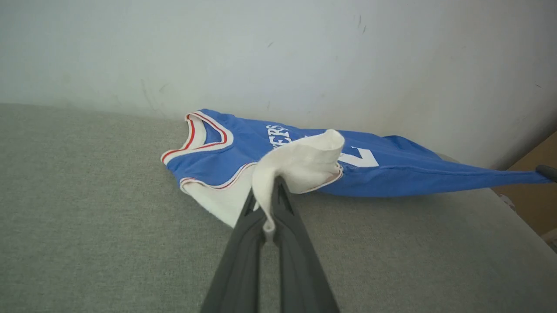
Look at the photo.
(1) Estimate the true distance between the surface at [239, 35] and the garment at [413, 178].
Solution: around 37.8 cm
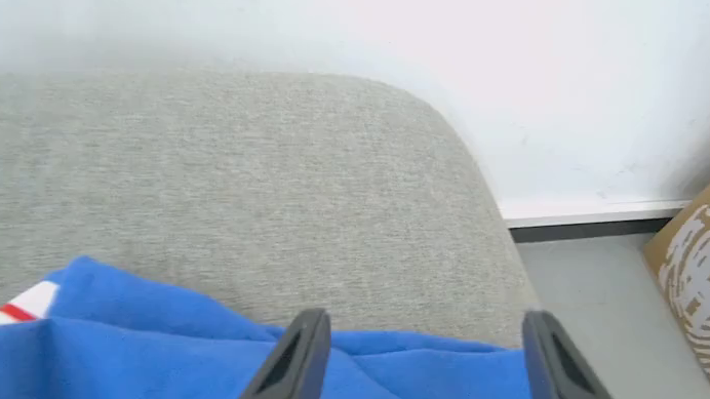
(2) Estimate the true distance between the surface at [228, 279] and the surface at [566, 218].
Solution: around 60.7 cm
